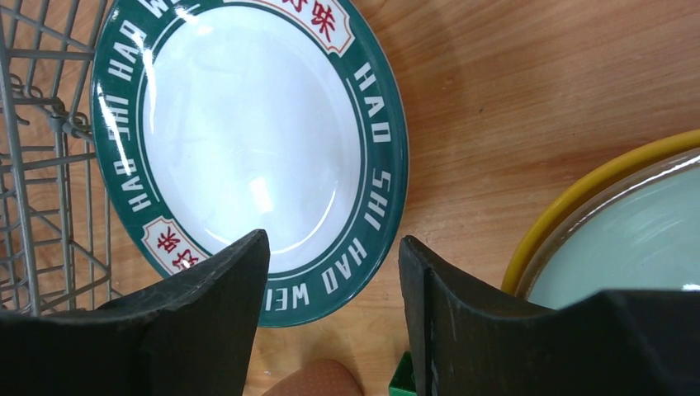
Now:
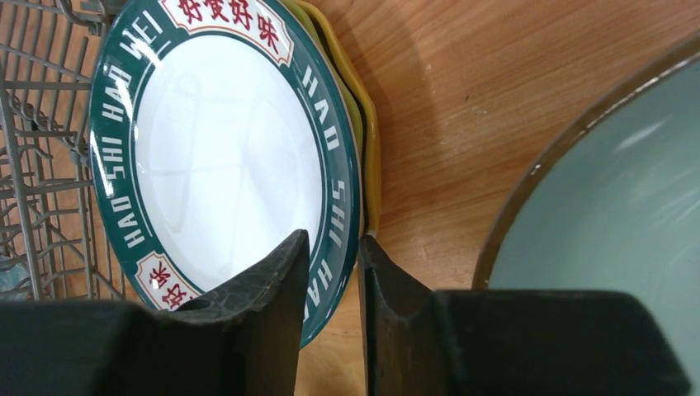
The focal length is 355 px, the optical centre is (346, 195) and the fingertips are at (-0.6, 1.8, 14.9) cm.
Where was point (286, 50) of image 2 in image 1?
[342, 41]
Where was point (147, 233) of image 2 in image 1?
[154, 197]
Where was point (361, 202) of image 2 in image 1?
[406, 194]
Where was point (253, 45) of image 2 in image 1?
[301, 27]
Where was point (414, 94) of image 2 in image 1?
[434, 100]
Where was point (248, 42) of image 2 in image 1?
[295, 23]
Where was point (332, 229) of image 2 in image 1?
[369, 213]
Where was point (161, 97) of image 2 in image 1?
[180, 62]
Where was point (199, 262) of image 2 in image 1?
[214, 229]
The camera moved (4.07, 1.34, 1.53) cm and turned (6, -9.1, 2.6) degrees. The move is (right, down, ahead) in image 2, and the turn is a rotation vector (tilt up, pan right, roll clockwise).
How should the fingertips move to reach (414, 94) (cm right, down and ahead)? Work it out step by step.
Same point in image 1: (434, 100)
Lens distortion: small
With the camera's turn undone = (434, 100) rotated by (-6, 9.1, -2.6) degrees = (490, 130)
Disparity in x = 490 - 414 = 76 px
Pixels from centre = 490 - 346 = 144 px
Depth = (focal length * move right - pixels from centre * move ahead) / disparity = (355 * 4.07 - 144 * 1.53) / 76 = (1444.85 - 220.32) / 76 = 1224.53 / 76 = 16.1 cm
Right of the camera = (x - centre x) * depth / focal length = (414 - 346) * 16.1 / 355 = 3.1 cm
Down from the camera = (y - centre y) * depth / focal length = (94 - 195) * 16.1 / 355 = -4.6 cm
Offset = (right, down, depth) - fingertips = (3.1, -4.6, 16.1) - (-0.6, 1.8, 14.9) = (3.7, -6.4, 1.2) cm
Would the fingertips close on that exact spot? no
